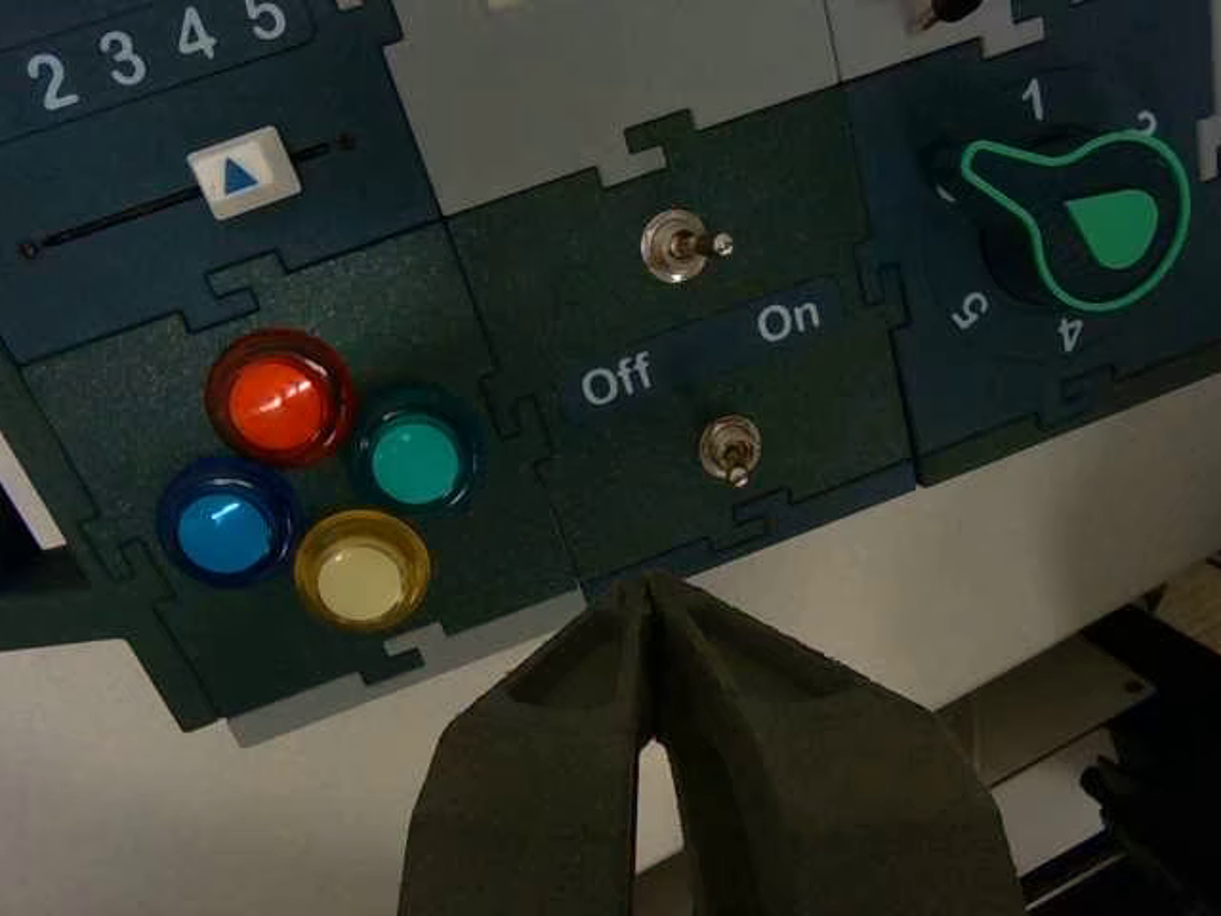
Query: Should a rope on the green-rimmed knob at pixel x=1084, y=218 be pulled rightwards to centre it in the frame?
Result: No
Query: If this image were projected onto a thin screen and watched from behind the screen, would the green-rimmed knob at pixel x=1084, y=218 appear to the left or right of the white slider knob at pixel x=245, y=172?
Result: Left
